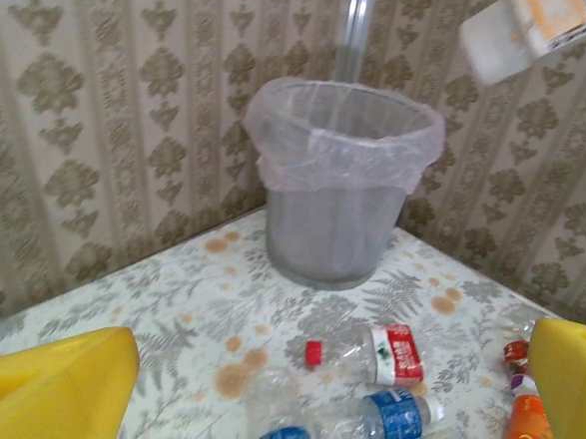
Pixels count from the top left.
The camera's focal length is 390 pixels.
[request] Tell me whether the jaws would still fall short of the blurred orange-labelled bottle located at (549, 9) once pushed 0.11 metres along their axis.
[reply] Yes.
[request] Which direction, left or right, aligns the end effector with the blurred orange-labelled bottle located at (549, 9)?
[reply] Right, as far as I can tell.
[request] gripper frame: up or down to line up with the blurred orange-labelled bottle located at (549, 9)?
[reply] Move up.
